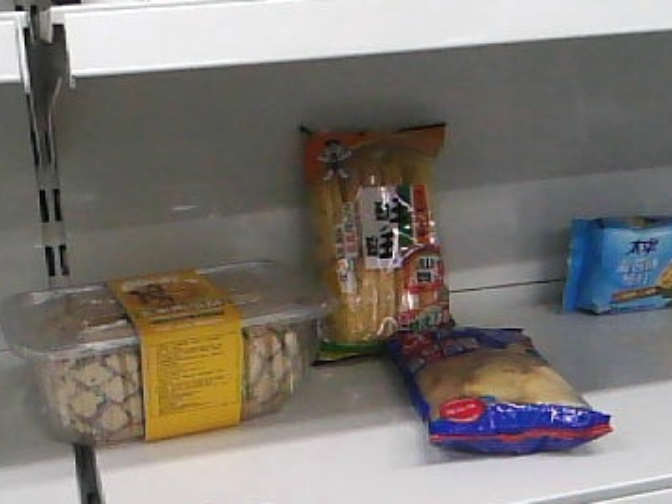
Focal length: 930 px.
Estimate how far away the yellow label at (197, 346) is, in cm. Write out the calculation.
Physical span ≈ 7.0 cm
Opposite edges: (142, 360), (239, 337)
Span in pixels = √((239 − 142)² + (360 − 337)²) = 100 px
Distance from the camera = focal length × physical span ÷ span in pixels = 930 × 7.0 ÷ 100 = 65.1 cm
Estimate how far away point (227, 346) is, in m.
0.65
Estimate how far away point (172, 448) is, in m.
0.66
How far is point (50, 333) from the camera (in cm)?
66.0
